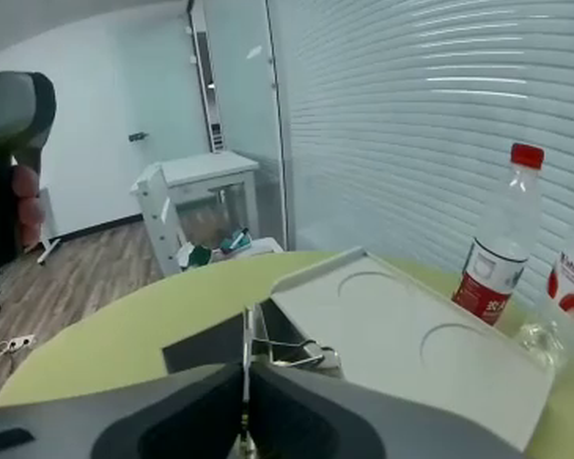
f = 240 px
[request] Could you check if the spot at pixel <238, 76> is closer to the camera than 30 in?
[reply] no
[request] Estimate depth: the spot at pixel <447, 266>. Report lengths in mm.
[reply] Roughly 469 mm from the viewpoint.
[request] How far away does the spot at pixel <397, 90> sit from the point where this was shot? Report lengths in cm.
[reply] Depth: 46.3 cm.
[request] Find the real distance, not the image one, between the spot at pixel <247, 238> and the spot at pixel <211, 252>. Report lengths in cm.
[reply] Looks like 16.5 cm.
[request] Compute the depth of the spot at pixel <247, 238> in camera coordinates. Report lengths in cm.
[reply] The camera is 99.5 cm from the spot at pixel <247, 238>.
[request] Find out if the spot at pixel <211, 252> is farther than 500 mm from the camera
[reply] yes
